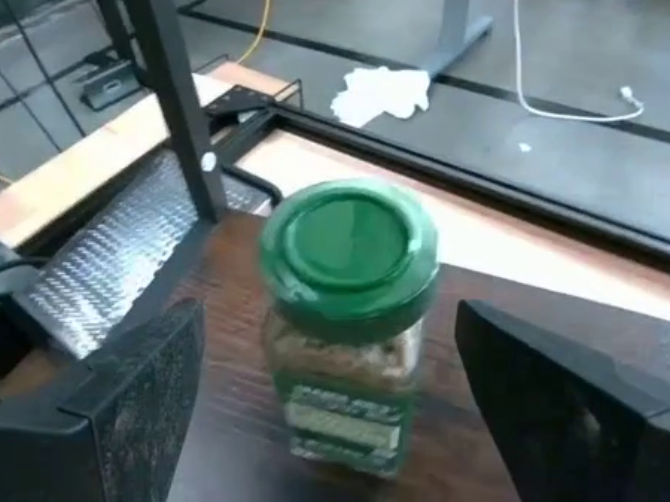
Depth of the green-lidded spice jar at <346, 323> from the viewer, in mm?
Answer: That's 107 millimetres.
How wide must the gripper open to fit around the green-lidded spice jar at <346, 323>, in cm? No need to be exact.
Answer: 4 centimetres
